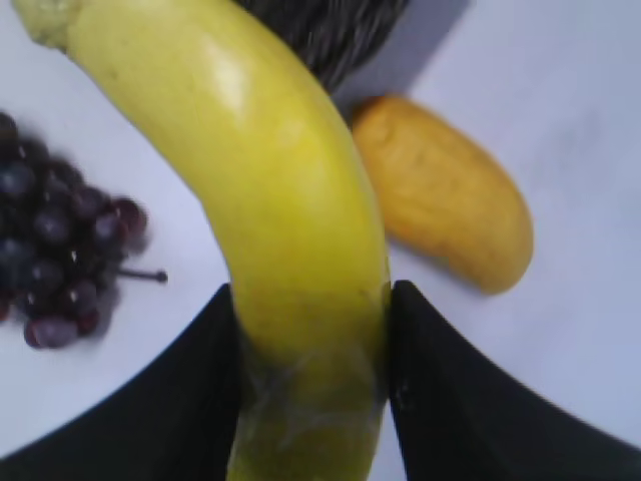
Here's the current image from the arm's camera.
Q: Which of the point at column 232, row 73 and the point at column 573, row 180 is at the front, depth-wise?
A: point at column 232, row 73
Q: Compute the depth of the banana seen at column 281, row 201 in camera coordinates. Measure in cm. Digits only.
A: 8.5
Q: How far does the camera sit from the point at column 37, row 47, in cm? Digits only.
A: 33.2
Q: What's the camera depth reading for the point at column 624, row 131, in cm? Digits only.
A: 29.4
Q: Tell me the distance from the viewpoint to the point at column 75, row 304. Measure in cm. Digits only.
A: 29.5
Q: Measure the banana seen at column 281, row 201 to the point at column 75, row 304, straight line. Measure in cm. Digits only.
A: 25.8
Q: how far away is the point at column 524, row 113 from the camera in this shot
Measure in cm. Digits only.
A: 29.7
